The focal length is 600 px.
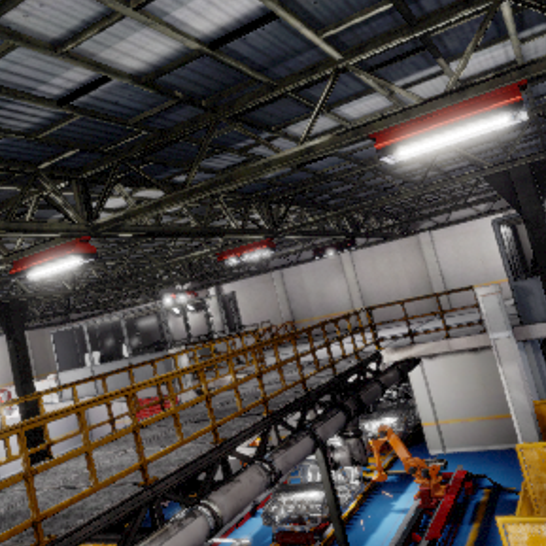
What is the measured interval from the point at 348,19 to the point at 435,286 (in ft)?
79.6

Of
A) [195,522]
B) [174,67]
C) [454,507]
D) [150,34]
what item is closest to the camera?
[150,34]

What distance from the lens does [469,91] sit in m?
7.38

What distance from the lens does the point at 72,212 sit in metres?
9.55

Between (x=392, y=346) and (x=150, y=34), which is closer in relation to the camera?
(x=150, y=34)

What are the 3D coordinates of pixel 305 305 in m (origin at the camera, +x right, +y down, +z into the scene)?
(1.45, 1.62, 32.90)

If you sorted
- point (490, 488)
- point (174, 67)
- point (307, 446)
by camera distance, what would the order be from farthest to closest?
1. point (490, 488)
2. point (307, 446)
3. point (174, 67)

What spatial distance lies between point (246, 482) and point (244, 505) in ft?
1.20

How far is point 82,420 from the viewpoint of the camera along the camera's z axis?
7417mm

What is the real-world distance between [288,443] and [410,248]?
20.6 m

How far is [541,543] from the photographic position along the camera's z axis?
1005cm

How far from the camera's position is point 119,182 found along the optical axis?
10800 mm

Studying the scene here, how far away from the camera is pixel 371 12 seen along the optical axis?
684cm

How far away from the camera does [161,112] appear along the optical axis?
27.2ft

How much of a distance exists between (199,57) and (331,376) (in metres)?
10.2

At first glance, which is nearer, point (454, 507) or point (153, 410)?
point (454, 507)

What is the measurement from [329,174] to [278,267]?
689 inches

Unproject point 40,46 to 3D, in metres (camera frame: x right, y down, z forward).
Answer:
(-2.25, -2.20, 5.47)

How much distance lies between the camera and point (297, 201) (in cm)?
1894

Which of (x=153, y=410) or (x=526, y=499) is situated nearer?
(x=526, y=499)

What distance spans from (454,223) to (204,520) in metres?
23.9

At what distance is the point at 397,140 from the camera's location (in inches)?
293

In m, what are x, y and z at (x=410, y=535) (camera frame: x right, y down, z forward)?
(3.13, 6.22, 15.41)
